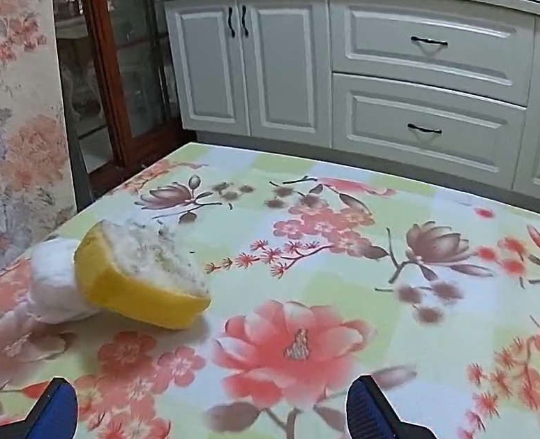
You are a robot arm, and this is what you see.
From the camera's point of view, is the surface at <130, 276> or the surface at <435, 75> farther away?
The surface at <435, 75>
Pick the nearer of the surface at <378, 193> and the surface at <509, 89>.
The surface at <378, 193>
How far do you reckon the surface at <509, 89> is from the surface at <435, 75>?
0.27 m
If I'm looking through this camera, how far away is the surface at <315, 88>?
1.63 m
